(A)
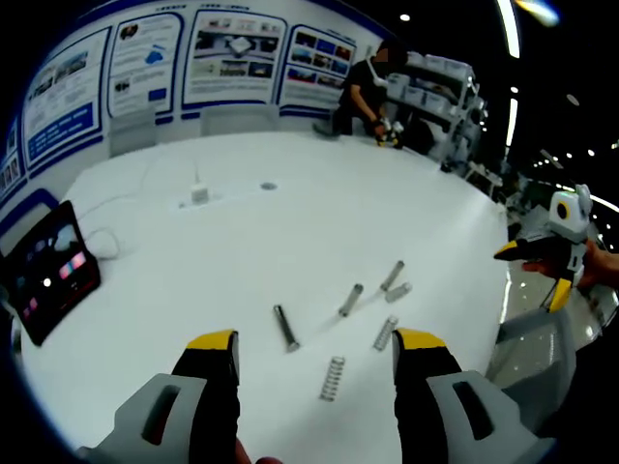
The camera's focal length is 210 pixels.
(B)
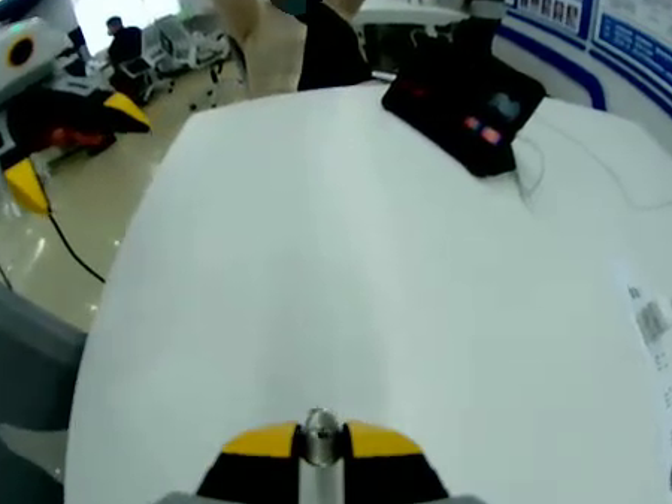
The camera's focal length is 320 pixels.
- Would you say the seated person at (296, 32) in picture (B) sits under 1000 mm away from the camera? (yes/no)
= yes
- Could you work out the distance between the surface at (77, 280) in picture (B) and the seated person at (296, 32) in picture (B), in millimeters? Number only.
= 1722
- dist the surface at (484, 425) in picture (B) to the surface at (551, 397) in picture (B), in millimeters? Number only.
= 65
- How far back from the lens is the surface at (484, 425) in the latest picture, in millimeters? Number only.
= 178
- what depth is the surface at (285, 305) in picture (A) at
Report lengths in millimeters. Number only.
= 251
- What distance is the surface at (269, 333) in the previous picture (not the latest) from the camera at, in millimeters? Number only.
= 217
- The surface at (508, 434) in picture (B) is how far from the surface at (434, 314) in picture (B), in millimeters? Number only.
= 113
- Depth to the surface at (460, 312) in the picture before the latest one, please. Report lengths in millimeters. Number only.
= 283
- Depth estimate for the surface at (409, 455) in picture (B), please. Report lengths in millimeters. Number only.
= 78
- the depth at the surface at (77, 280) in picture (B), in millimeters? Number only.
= 1362
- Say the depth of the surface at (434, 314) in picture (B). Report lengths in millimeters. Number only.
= 238
